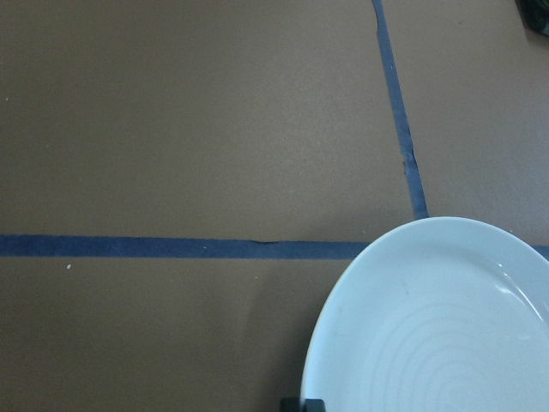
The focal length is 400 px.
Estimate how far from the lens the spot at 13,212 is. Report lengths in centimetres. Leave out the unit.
17.7

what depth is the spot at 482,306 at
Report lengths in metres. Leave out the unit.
0.218

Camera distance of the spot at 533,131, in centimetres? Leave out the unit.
29.0

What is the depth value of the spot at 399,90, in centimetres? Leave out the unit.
26.9

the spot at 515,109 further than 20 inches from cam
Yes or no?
No

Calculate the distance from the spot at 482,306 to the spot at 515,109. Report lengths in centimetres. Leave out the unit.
16.1

